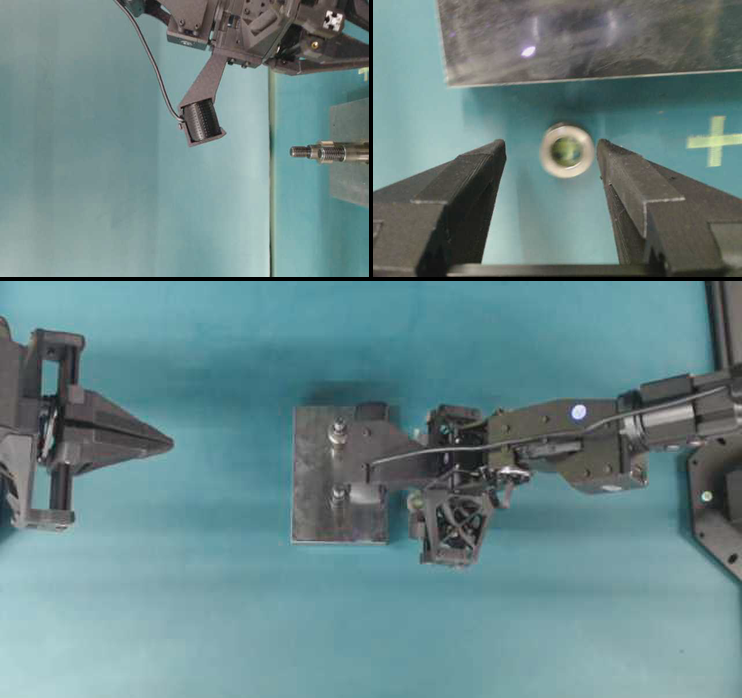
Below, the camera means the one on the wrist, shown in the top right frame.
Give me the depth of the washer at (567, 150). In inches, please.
7.1 in.
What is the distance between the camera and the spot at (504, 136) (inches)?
7.0 in.
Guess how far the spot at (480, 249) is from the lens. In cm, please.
12.6 cm.
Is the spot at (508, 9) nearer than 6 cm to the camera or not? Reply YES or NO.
NO.
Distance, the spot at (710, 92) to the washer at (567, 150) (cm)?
7.0 cm.
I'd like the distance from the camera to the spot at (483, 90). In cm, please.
17.3 cm.
